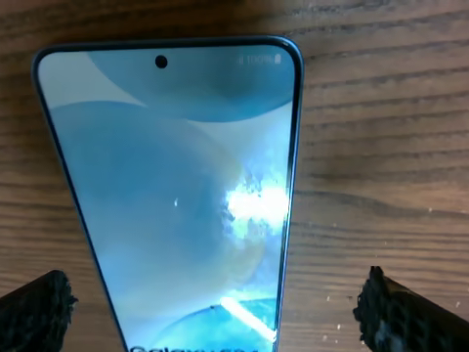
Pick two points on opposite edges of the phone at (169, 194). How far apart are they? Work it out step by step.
Physical size: about 7.6 cm
Opposite edges: (72, 194), (293, 194)
Size in the image = 293 - 72 = 221 px
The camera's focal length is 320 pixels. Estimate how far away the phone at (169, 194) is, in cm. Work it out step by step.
Depth = focal length * physical size / size in the image = 320 * 7.6 / 221 = 11.0 cm
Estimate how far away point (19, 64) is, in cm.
9.5
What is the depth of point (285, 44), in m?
0.081
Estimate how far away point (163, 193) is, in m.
0.107
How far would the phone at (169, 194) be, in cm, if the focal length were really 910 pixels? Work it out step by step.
Depth = focal length * physical size / size in the image = 910 * 7.6 / 221 = 31.3 cm
